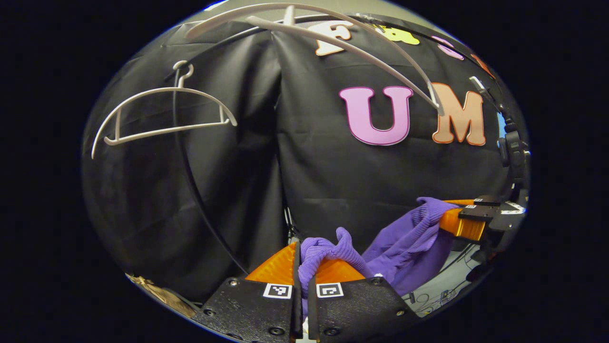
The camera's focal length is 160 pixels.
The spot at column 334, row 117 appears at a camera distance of 57.9 centimetres.
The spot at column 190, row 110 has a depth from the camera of 34.6 centimetres.
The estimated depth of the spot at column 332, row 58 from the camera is 49.2 centimetres.
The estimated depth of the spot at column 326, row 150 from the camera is 62.2 centimetres.
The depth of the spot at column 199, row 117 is 37.8 centimetres.
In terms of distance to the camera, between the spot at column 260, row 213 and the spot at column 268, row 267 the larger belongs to the spot at column 260, row 213.
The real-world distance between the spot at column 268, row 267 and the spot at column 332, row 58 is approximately 78.8 centimetres.
